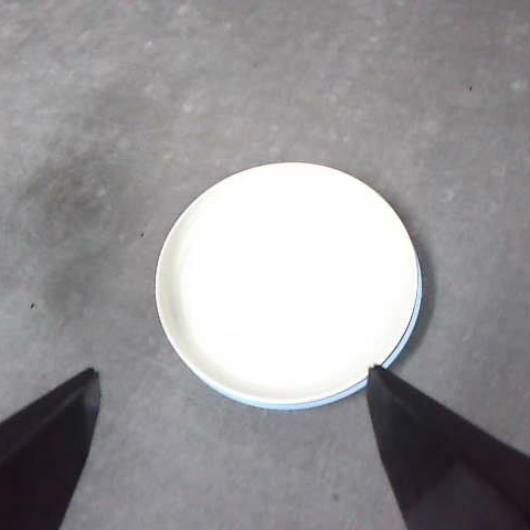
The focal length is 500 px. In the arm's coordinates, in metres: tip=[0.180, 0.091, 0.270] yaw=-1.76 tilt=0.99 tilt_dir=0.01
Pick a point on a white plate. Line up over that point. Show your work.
White plate: at (288, 273)
Spot straight below the gripper: (345, 517)
Gap right in the picture ≈ -0.022 m
Gap up in the picture ≈ 0.181 m
Picture right, in the arm's axes = (cos(yaw), sin(yaw)) = (cos(-1.76), sin(-1.76)) = (-0.188, -0.982)
Picture up, in the arm's axes = (-sin(yaw), cos(yaw)) = (0.982, -0.188)
Move = gap right * picture right + gap up * picture up = -0.022 * (-0.188, -0.982) + 0.181 * (0.982, -0.188) = (0.182, -0.012) m
New position = tip + move = (0.180, 0.091) + (0.182, -0.012) = (0.362, 0.079) m
Distance to move = sqrt(0.182^2 + (-0.012)^2) = 0.182 m
Lined up already (within 0.02 m)? 0.182 >= 0.02, so no
